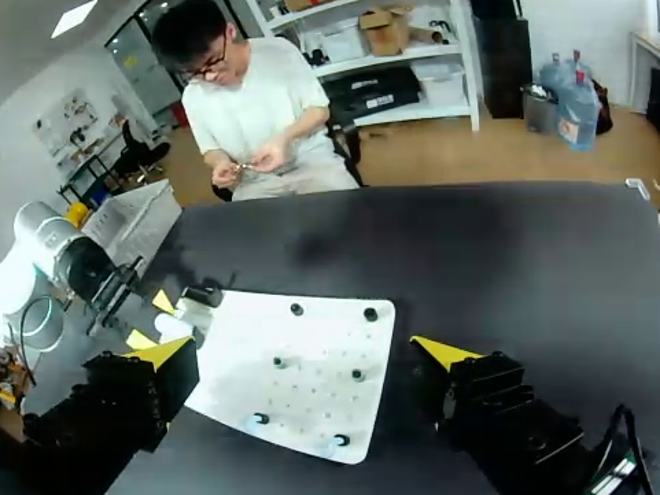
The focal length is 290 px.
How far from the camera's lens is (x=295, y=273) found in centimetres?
35.4

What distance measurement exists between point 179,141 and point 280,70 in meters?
3.584

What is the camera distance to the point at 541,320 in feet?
0.704

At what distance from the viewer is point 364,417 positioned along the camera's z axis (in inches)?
8.53

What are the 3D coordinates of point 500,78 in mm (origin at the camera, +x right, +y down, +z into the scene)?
(1109, -1063, 1391)

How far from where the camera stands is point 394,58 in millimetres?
1428

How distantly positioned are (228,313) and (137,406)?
285 millimetres

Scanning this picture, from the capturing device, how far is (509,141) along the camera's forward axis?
1.441 meters

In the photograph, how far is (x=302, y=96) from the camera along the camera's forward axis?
0.859m

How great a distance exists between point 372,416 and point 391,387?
0.031 m

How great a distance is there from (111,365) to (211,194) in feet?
7.489

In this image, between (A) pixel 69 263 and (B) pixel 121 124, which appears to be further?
(B) pixel 121 124

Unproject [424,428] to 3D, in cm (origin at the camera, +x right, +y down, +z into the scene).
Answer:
(8.0, 15.0, 19.8)

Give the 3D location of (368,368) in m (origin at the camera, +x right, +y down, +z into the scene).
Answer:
(0.036, 0.109, 0.245)

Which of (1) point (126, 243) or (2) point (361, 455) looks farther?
(1) point (126, 243)

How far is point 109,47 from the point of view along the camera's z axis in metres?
2.924

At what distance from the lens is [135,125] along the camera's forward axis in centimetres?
374.3

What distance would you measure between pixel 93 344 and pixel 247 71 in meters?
0.843

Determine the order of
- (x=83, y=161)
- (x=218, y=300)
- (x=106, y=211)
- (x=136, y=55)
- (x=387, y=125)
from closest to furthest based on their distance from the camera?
1. (x=218, y=300)
2. (x=106, y=211)
3. (x=387, y=125)
4. (x=83, y=161)
5. (x=136, y=55)

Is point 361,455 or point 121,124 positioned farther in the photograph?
point 121,124

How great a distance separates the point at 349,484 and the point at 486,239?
28.1cm

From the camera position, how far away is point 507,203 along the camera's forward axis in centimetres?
31.1

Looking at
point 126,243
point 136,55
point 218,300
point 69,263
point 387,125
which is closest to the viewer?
point 69,263
